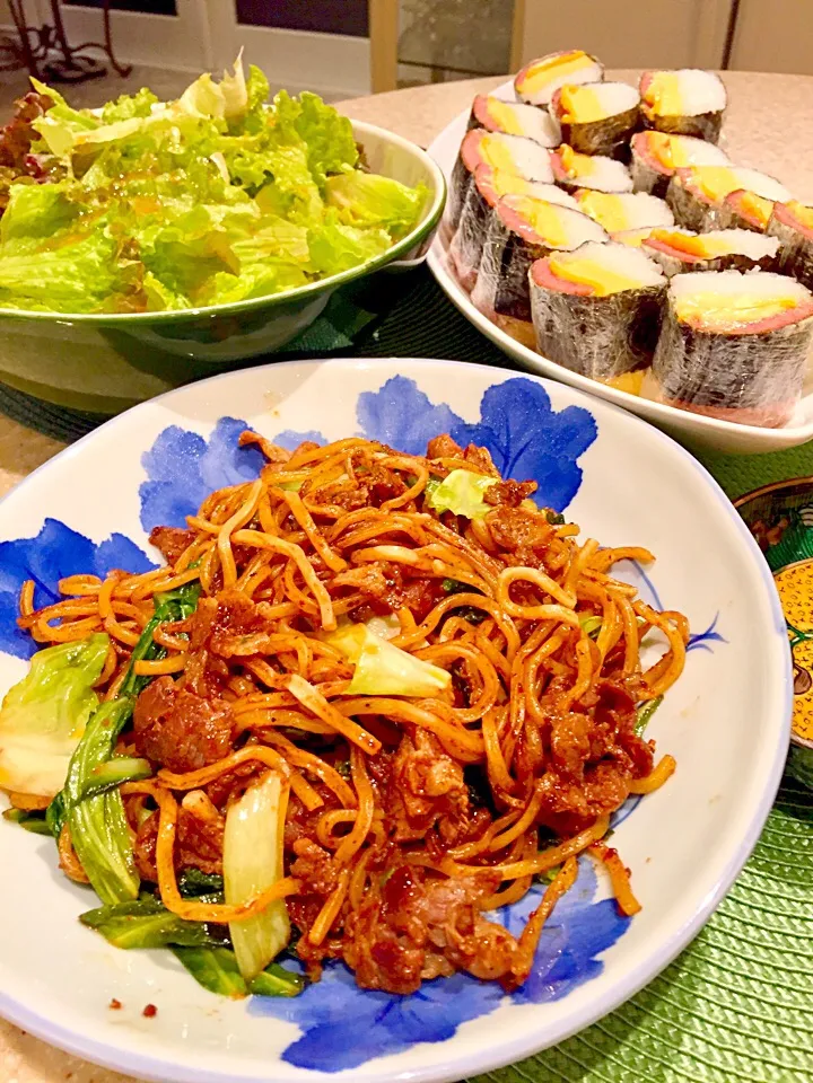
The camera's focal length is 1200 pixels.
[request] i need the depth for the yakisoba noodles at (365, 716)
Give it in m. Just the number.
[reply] 0.38
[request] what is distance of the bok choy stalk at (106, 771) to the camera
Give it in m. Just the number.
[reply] 0.37
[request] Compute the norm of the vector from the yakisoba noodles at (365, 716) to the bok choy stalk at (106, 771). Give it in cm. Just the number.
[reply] 8
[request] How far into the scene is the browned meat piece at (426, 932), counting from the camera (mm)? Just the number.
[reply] 337
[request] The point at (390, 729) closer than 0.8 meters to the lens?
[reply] yes
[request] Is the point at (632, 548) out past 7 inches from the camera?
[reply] yes
